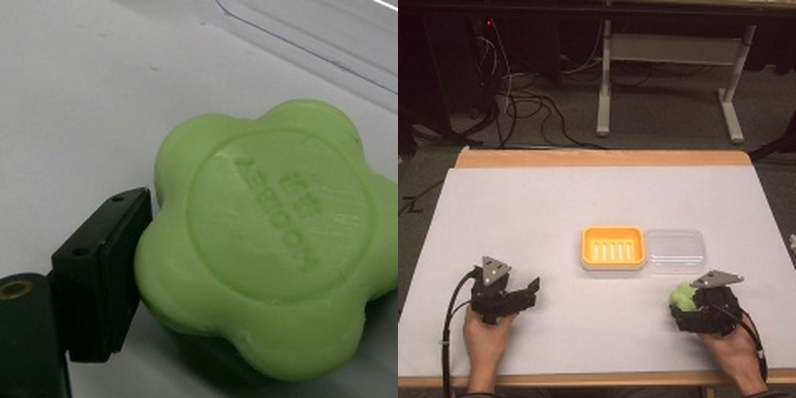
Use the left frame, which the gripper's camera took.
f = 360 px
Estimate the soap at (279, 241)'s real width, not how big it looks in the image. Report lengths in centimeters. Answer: 5.1 cm or so.
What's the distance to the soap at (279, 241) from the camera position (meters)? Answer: The camera is 0.063 m from the soap at (279, 241).
